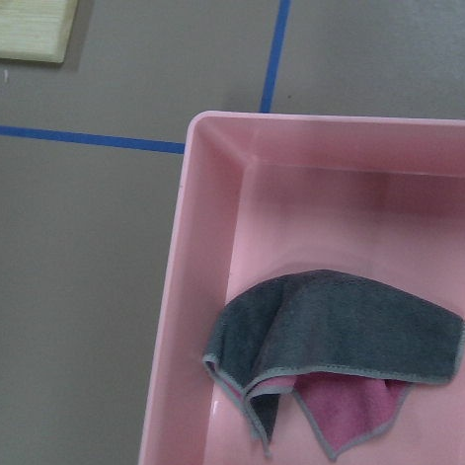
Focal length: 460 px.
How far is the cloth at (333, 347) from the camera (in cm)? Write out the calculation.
True size ≈ 16.0 cm
Edges: (243, 412), (409, 293)
Apparent size = √((409 − 243)² + (412 − 293)²) = 204 px
Distance from the camera = focal length × true size ÷ apparent size = 460 × 16.0 ÷ 204 = 36.1 cm
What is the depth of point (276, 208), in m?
0.404
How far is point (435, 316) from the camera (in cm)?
35.4
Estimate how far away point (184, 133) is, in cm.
43.9
